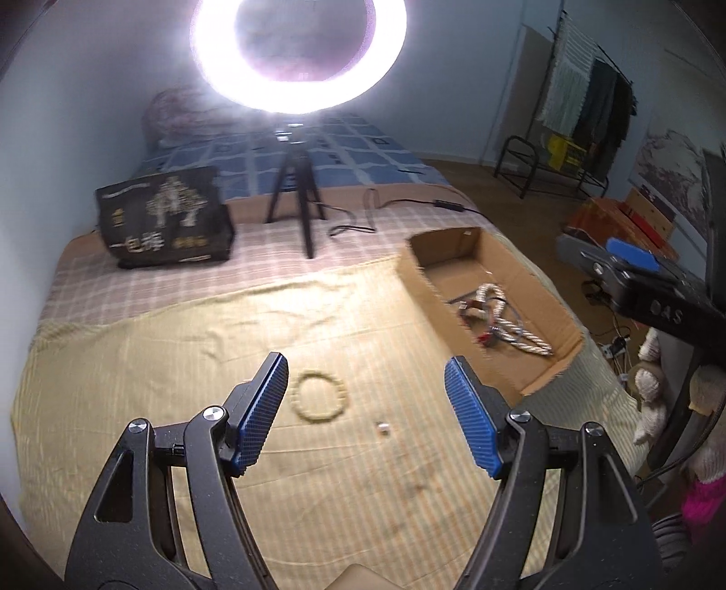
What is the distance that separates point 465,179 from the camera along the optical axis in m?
1.686

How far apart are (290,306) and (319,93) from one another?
0.285 meters

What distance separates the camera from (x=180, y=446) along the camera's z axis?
2.38 inches

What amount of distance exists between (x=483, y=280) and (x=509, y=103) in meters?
2.092

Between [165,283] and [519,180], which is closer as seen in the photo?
[165,283]

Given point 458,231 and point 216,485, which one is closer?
point 216,485

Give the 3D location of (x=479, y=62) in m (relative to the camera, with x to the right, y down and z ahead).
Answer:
(0.805, -1.547, 1.345)

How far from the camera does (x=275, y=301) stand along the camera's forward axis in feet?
1.156

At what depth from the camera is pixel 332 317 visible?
34.9 cm

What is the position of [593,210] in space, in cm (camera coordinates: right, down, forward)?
(135.0, -44.8, 118.6)

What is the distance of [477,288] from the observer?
16.21 inches

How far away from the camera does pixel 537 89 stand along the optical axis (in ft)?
5.056

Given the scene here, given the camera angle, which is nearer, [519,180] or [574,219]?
[574,219]

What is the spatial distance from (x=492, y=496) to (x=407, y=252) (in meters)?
0.315

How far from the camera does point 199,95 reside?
0.721m

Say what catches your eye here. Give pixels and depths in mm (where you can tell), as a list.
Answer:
- cardboard box (551, 313): 342 mm
- striped cloth (159, 354): 267 mm
- beaded bracelet (321, 398)

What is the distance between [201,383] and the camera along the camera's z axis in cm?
25.9

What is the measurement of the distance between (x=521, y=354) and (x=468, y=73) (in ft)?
6.419
